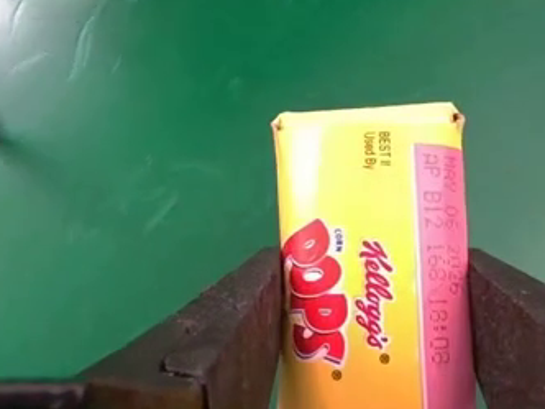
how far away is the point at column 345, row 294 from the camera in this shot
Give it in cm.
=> I'd estimate 9.3 centimeters.
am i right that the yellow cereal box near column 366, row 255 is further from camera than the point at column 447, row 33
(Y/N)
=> N
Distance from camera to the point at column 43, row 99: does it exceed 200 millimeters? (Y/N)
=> Y
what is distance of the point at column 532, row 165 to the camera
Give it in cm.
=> Roughly 21.4 centimeters.
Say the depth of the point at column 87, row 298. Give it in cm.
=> Maybe 24.6 centimeters.
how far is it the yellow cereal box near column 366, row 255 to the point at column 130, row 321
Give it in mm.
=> Roughly 171 millimeters in a straight line.
